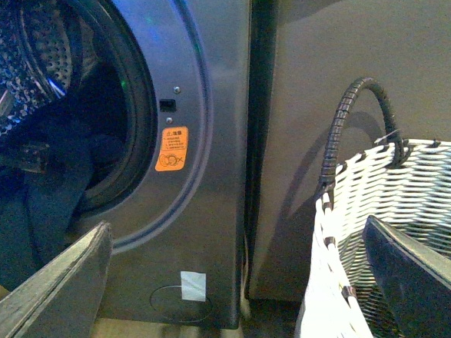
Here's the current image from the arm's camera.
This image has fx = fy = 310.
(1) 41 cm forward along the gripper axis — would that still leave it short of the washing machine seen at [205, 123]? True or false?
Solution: False
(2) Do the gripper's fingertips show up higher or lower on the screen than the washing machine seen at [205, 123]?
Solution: Lower
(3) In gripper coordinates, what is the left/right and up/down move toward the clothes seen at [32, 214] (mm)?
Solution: 261 mm left, 225 mm down
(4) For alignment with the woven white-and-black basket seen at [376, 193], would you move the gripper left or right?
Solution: Right
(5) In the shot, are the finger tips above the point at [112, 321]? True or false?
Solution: True
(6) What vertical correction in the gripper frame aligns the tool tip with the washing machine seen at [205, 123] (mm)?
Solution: 72 mm down
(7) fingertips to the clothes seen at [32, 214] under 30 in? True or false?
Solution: True
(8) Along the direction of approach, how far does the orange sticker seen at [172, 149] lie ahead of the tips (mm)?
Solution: 251 mm
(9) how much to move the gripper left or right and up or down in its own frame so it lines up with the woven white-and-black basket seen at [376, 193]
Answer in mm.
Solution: 193 mm right, 146 mm down
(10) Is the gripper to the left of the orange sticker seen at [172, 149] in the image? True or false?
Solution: False
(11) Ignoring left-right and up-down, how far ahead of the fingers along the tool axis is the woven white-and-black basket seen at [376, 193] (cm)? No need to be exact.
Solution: 21 cm
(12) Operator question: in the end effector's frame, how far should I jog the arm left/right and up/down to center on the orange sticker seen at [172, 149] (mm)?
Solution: 49 mm left, 108 mm down
